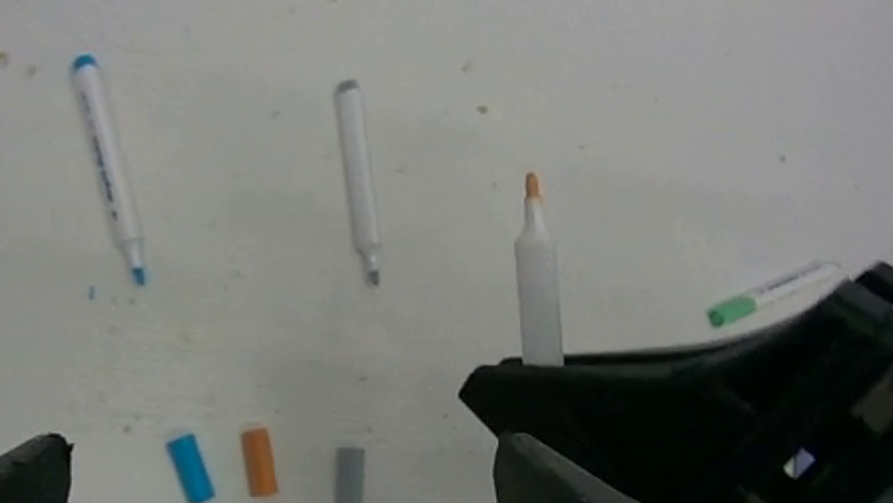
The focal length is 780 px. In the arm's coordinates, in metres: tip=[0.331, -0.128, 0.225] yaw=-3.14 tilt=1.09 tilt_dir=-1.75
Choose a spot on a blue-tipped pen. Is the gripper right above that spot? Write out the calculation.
Blue-tipped pen: pixel (108, 168)
Spot straight below the gripper: (148, 478)
Error right in the picture ≈ -0.028 m
Error up in the picture ≈ 0.140 m
Picture right, in the arm's axes = (cos(yaw), sin(yaw)) = (cos(-3.14), sin(-3.14)) = (-1.000, -0.002)
Picture up, in the arm's axes = (-sin(yaw), cos(yaw)) = (0.002, -1.000)
Move = error right × picture right + error up × picture up = -0.028 × (-1.000, -0.002) + 0.140 × (0.002, -1.000) = (0.028, -0.140) m
Target = tip + move = (0.331, -0.128) + (0.028, -0.140) = (0.359, -0.268) m
Length of the move = √(0.028² + (-0.140)²) = 0.143 m
Lined up (within 0.02 m)? 0.143 ≥ 0.02, so no
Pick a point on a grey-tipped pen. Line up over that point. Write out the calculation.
Grey-tipped pen: pixel (361, 206)
Spot straight below the gripper: (148, 478)
Error right in the picture ≈ 0.102 m
Error up in the picture ≈ 0.141 m
Picture right, in the arm's axes = (cos(yaw), sin(yaw)) = (cos(-3.14), sin(-3.14)) = (-1.000, -0.002)
Picture up, in the arm's axes = (-sin(yaw), cos(yaw)) = (0.002, -1.000)
Move = error right × picture right + error up × picture up = 0.102 × (-1.000, -0.002) + 0.141 × (0.002, -1.000) = (-0.102, -0.141) m
Target = tip + move = (0.331, -0.128) + (-0.102, -0.141) = (0.229, -0.269) m
Length of the move = √((-0.102)² + (-0.141)²) = 0.174 m
Lined up before moving (within 0.02 m)? 0.174 ≥ 0.02, so no
